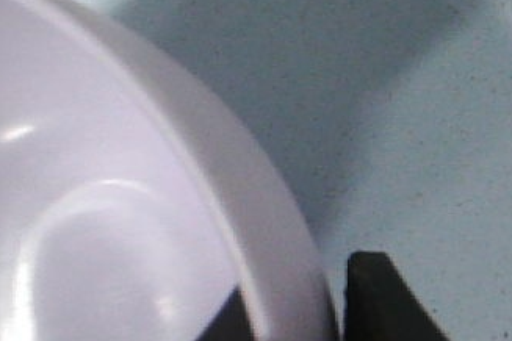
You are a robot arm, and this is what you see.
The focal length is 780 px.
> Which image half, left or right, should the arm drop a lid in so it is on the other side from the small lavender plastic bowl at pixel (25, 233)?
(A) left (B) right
B
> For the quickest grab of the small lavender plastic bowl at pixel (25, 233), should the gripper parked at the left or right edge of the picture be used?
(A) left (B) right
A
